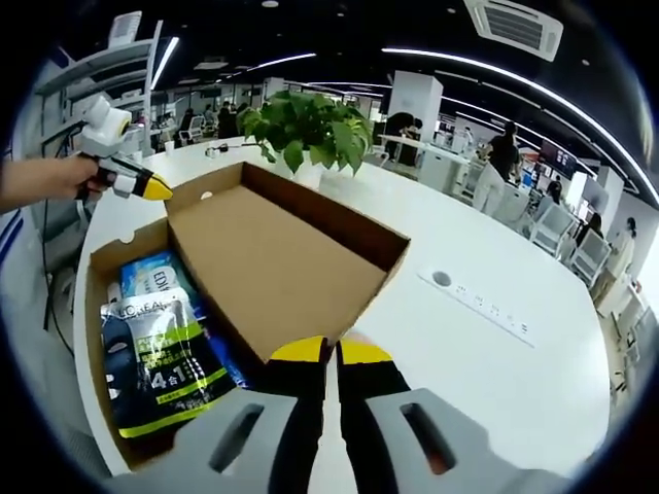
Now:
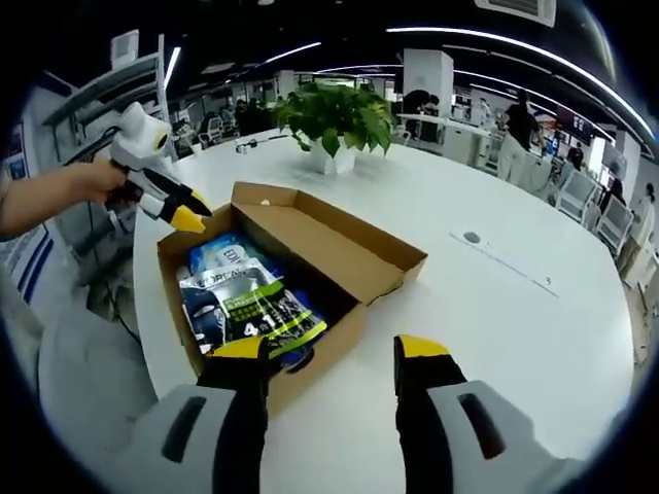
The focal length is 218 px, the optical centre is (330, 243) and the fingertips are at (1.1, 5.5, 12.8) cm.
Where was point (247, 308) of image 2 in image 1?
[159, 353]
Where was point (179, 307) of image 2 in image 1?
[98, 336]
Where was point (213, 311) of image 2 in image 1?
[126, 350]
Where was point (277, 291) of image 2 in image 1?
[194, 336]
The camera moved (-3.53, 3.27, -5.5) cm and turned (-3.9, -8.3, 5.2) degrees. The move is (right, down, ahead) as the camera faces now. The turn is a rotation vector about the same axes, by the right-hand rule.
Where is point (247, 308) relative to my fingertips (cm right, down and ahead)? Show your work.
Match in image 1: (159, 353)
Lens distortion: too large to triangulate
Depth by eye ≈ 21.3 cm
Right of the camera ≈ -8.9 cm
Down from the camera ≈ 7.0 cm
From the fingertips = (right, down, depth) − fingertips = (-8.9, 7.0, 21.3) − (1.1, 5.5, 12.8) = (-10.0, 1.5, 8.5) cm
Between the fingers? no
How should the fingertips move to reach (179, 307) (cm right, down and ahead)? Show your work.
Match in image 1: (98, 336)
Lens distortion: too large to triangulate
Depth by eye ≈ 20.8 cm
Right of the camera ≈ -18.2 cm
Down from the camera ≈ 7.8 cm
From the fingertips = (right, down, depth) − fingertips = (-18.2, 7.8, 20.8) − (1.1, 5.5, 12.8) = (-19.3, 2.3, 8.0) cm
Between the fingers? no
